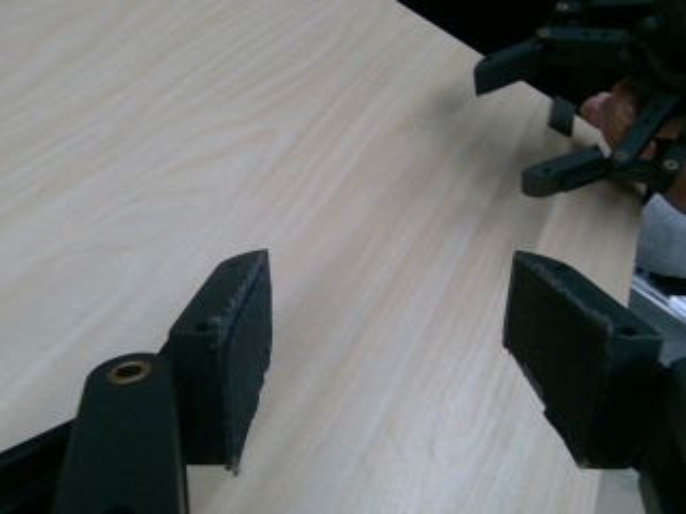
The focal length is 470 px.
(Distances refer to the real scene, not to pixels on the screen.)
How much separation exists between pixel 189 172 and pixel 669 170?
0.784 ft

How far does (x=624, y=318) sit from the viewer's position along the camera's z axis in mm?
71

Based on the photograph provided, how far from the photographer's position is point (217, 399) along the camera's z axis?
2.83 inches

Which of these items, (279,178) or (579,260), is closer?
(279,178)

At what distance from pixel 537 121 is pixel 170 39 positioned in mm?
272

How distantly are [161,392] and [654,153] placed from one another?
0.925 ft

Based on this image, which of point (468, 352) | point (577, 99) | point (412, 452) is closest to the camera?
point (412, 452)

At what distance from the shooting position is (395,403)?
0.674 ft

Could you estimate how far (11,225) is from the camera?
0.197 metres

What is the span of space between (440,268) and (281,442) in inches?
4.89

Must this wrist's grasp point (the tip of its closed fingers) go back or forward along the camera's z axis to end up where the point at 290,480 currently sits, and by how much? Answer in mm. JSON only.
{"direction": "forward", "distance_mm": 63}

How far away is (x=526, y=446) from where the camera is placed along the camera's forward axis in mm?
212

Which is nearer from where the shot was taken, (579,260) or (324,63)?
(579,260)

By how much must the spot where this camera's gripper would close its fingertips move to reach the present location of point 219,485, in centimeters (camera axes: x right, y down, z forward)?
(-5.6, 7.6, 5.6)

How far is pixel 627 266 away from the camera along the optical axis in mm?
300

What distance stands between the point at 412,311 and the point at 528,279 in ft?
0.471

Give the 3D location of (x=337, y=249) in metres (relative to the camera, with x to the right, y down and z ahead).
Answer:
(-0.003, -0.004, 0.241)

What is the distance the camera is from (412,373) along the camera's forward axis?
21.5 centimetres

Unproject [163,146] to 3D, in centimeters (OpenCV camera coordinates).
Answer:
(-9.3, -5.8, 24.4)

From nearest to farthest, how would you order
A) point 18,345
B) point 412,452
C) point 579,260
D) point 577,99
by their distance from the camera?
point 18,345, point 412,452, point 579,260, point 577,99

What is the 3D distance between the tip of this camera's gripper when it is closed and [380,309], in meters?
0.117

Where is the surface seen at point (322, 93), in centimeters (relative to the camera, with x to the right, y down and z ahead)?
(-1.3, -10.7, 30.4)

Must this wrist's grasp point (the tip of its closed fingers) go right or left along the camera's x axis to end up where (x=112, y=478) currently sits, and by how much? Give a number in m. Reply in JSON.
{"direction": "left", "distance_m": 0.036}

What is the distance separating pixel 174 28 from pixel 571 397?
1.026 ft

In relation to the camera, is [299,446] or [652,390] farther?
[299,446]

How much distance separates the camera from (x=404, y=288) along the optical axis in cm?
24.0

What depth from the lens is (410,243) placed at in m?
0.257
